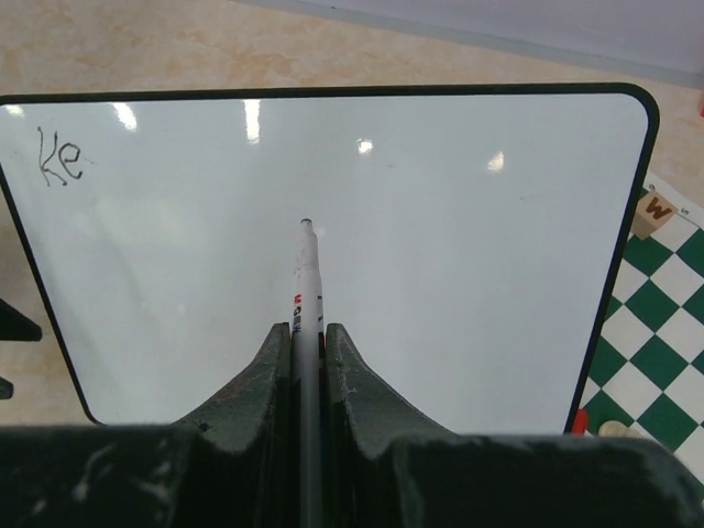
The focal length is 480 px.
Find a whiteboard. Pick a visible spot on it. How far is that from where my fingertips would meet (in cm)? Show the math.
Where the fingertips would meet: at (313, 332), depth ≈ 14.9 cm
Whiteboard: at (463, 186), depth ≈ 29.4 cm
Forward = object depth − fingertip depth = 29.4 − 14.9 = 14.5 cm
Right of the fingertips ≈ 8.9 cm
Down from the fingertips ≈ -7.0 cm
Total distance = √(forward² + right² + down²) = √(14.5² + 8.9² + (-7.0)²) = 18.4 cm
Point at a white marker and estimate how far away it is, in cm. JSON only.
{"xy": [307, 299], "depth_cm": 14.7}
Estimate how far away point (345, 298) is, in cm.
34.2
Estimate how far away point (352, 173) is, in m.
0.298
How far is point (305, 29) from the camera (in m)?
0.591
